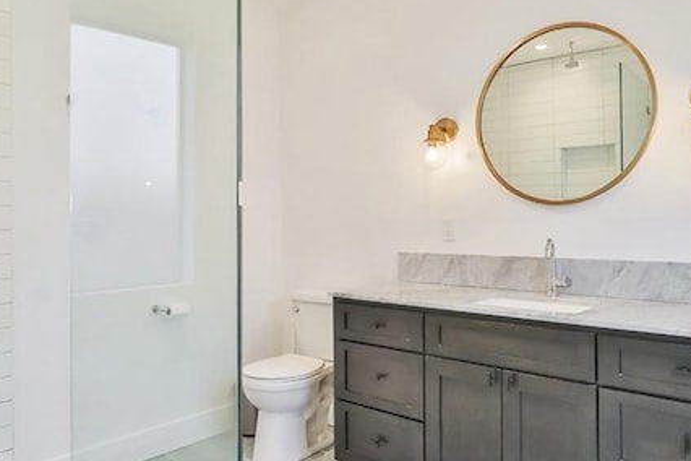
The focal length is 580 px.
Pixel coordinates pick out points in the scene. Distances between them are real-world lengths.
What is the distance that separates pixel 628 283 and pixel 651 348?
0.61 meters

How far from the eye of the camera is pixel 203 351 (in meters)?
1.96

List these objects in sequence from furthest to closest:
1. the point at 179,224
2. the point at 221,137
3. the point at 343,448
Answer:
1. the point at 343,448
2. the point at 179,224
3. the point at 221,137

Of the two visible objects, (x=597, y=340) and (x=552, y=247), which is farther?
(x=552, y=247)

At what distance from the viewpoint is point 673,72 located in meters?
2.18

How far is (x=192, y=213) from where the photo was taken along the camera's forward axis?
6.51ft

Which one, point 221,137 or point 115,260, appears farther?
point 115,260

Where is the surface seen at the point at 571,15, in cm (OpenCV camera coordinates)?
(94, -89, 245)

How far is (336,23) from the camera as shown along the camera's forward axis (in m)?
3.34

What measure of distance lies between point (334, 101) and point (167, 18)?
1312 millimetres

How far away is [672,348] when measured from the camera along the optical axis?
1.64 m

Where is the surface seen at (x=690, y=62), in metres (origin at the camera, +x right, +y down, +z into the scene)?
(1.27, -0.62, 2.14)

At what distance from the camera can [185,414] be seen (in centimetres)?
197

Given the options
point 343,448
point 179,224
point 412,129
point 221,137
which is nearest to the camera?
point 221,137

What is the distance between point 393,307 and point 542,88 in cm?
115

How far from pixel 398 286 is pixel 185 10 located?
149cm

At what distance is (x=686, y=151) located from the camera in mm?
2143

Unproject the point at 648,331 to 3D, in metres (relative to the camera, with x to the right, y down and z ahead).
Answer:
(0.90, 0.30, 1.68)

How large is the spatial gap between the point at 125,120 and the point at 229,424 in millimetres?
1364

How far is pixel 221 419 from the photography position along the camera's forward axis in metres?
1.57

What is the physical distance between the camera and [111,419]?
222cm

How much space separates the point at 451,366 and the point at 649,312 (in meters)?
0.71

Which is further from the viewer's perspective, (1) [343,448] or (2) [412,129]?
(2) [412,129]
